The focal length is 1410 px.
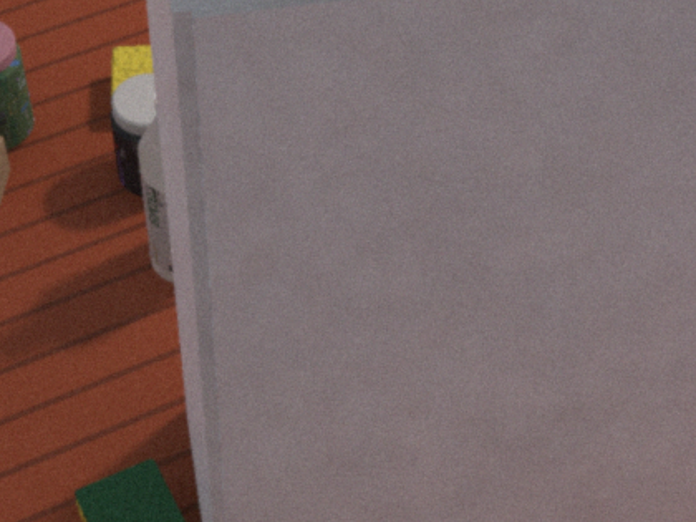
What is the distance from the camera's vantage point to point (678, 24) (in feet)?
1.771

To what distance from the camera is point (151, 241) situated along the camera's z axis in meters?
1.200

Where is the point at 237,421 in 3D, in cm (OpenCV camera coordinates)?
(-5.5, 8.1, 70.6)

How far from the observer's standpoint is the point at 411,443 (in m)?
0.755

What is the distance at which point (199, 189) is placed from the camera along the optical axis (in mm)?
566

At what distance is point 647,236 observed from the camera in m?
0.645

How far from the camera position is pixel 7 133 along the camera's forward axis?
1290mm

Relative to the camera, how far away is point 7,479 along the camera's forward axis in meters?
1.100

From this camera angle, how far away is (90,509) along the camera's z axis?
41.26 inches

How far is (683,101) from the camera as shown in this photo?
576mm
